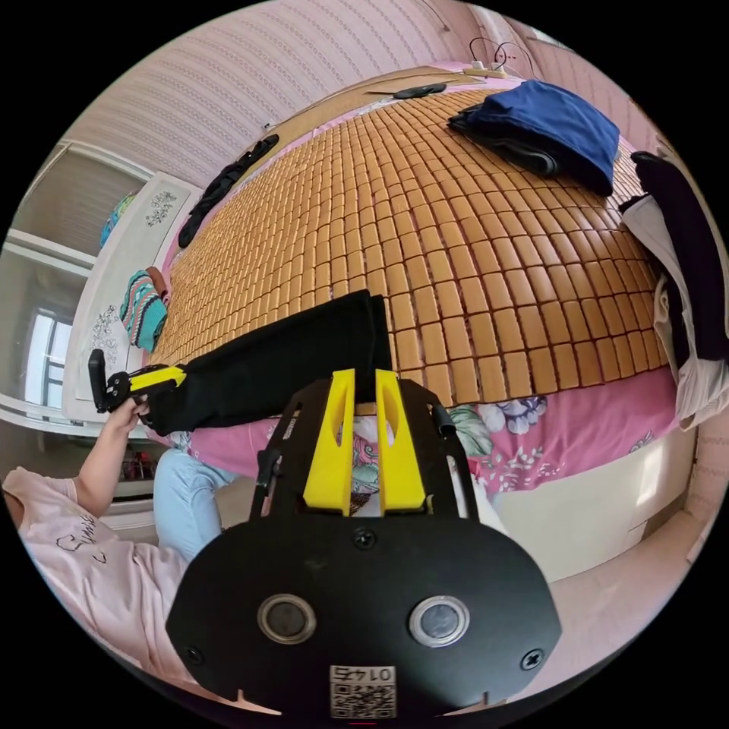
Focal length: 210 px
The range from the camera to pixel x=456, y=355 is 16.1 centimetres.
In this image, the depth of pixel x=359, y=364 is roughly 19.5 centimetres.
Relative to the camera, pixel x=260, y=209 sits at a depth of 36.2 centimetres.
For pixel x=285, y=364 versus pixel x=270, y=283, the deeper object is pixel x=270, y=283.
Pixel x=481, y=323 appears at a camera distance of 15.5 centimetres.
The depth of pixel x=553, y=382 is 12.5 centimetres.
